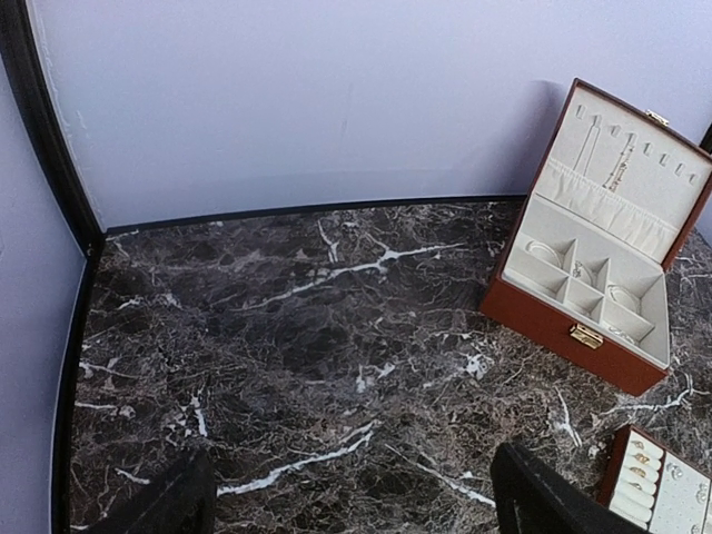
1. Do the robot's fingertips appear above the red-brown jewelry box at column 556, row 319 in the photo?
no
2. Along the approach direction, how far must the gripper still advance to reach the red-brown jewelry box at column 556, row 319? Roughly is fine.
around 235 millimetres
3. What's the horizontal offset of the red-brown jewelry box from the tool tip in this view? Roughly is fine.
right: 210 millimetres
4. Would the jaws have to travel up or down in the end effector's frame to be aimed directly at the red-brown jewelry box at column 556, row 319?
down
